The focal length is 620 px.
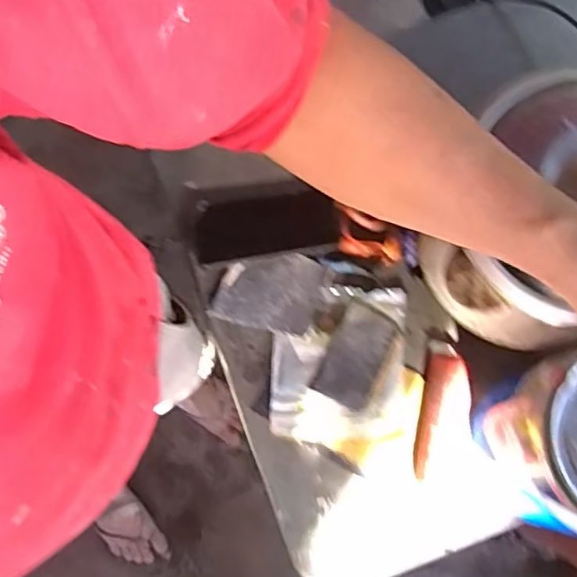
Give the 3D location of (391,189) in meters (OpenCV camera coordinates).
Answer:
(0.057, -0.055, 0.347)

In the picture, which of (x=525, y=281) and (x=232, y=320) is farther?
(x=232, y=320)

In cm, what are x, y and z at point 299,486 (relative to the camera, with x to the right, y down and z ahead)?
(1.2, 21.9, 68.8)

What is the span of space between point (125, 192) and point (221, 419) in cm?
72.7

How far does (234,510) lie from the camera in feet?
4.475

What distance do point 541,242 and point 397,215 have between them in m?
0.082

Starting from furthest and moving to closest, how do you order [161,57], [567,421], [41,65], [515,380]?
1. [515,380]
2. [567,421]
3. [161,57]
4. [41,65]

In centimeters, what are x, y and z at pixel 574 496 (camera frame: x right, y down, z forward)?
(22.6, 16.4, 49.2)

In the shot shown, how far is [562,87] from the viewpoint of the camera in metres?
0.577

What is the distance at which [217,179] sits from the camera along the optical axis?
75.8cm

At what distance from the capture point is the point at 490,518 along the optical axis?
2.252 feet

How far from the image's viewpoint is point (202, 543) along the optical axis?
4.486 feet

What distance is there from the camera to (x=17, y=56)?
0.625 ft

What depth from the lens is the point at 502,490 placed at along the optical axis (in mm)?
689

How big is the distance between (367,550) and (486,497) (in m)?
0.144

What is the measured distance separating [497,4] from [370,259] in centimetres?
39.3

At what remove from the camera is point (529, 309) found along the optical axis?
550mm

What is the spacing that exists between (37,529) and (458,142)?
1.059 ft

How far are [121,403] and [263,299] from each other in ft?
0.888

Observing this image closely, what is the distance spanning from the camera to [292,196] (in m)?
0.749

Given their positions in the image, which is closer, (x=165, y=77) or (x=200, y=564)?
(x=165, y=77)

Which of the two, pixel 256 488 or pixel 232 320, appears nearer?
pixel 232 320

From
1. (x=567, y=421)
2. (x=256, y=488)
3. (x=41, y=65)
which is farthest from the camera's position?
(x=256, y=488)
